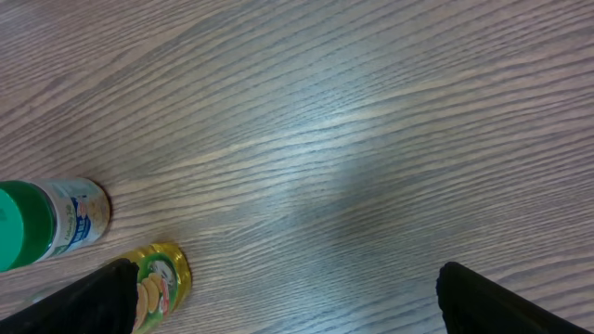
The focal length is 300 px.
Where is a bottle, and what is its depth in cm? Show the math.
Position in the image: (54, 210)
Endpoints: (52, 179), (55, 255)
Size in the image = sqrt((55 - 52)^2 + (255 - 179)^2) = 76 px
Physical size ≈ 6.1 cm
Distance from the camera = focal length * physical size / size in the image = 300 * 6.1 / 76 = 24.1 cm
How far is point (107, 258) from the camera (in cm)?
29.1
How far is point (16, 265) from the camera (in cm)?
21.3
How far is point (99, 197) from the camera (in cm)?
27.7
